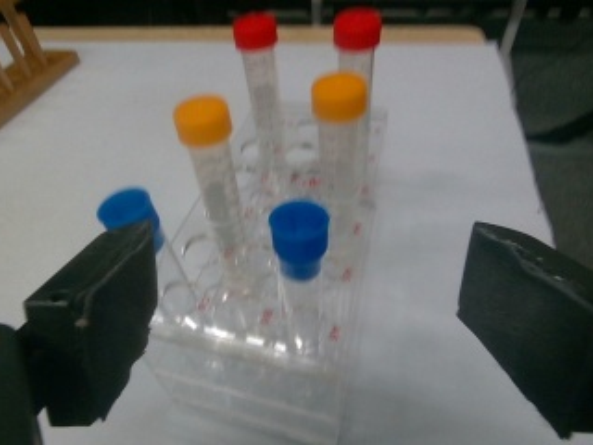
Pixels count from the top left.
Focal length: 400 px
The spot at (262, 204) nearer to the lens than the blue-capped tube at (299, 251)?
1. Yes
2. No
2
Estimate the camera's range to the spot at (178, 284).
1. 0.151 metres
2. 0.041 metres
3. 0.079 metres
1
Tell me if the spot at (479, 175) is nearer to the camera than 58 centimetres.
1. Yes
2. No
1
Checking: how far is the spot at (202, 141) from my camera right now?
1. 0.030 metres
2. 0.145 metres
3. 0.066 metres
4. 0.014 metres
2
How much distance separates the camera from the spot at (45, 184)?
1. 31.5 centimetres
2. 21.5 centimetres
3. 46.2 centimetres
1
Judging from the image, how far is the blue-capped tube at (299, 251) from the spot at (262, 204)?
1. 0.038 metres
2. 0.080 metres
2
